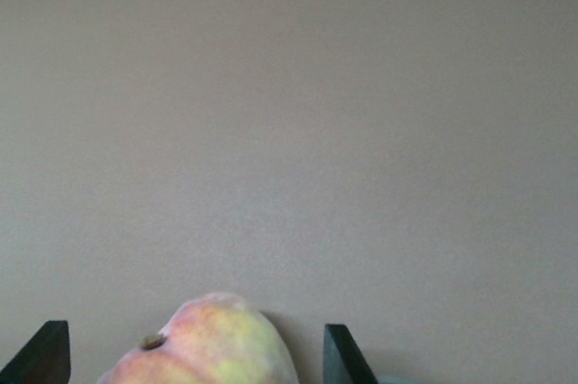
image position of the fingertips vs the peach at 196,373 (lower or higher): Higher.
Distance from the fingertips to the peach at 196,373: 29 millimetres.
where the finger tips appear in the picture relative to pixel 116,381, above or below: Above.
